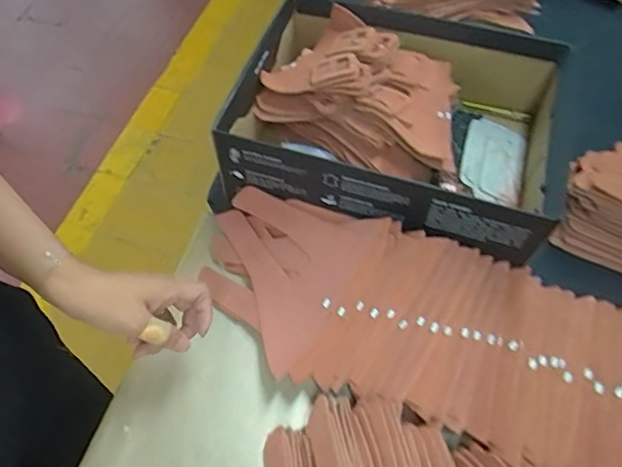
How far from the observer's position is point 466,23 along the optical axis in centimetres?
63.2

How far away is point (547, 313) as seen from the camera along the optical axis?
53.1cm

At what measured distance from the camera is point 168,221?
1.545 meters

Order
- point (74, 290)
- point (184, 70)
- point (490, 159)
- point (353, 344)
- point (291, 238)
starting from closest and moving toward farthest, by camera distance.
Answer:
point (74, 290) < point (353, 344) < point (291, 238) < point (490, 159) < point (184, 70)

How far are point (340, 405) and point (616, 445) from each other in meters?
0.238

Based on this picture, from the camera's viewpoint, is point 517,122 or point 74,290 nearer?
point 74,290

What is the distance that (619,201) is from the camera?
536mm

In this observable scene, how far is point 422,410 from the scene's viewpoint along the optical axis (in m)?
0.491

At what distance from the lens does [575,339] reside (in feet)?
1.709

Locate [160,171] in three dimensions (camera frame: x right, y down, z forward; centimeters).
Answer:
(-45.5, -18.8, 159.0)

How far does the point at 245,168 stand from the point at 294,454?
28.2 centimetres

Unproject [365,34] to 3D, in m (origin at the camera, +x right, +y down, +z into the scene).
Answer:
(0.063, -0.233, 0.626)

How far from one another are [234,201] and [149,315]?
0.188 metres

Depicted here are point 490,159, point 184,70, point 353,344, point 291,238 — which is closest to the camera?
point 353,344

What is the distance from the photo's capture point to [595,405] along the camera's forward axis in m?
0.485

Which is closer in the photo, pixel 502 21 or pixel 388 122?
pixel 388 122

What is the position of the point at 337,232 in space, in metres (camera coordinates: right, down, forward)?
(0.027, -0.001, 0.550)

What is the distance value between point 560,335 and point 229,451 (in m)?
0.336

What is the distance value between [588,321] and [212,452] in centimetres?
38.4

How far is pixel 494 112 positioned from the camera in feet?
2.247

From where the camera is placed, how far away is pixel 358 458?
42.6 centimetres

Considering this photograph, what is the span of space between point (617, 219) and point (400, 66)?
281 millimetres
